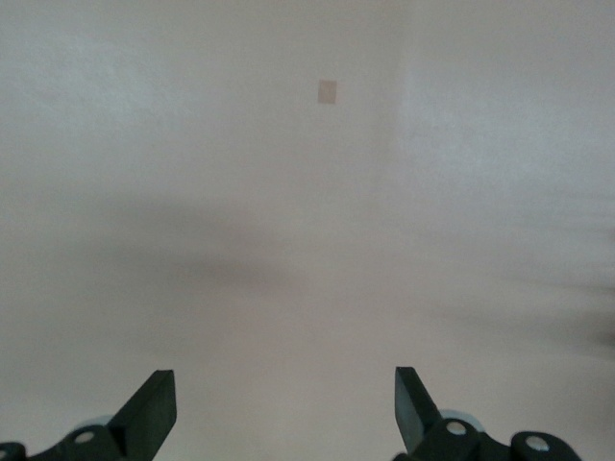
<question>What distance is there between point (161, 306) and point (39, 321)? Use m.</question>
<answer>About 0.198 metres</answer>
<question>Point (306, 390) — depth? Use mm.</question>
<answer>About 572 millimetres</answer>
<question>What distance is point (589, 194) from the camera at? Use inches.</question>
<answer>About 19.8 inches</answer>
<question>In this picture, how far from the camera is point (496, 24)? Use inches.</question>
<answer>About 18.6 inches</answer>
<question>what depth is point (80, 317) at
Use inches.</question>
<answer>About 22.4 inches</answer>
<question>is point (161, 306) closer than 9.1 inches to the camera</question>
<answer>No</answer>
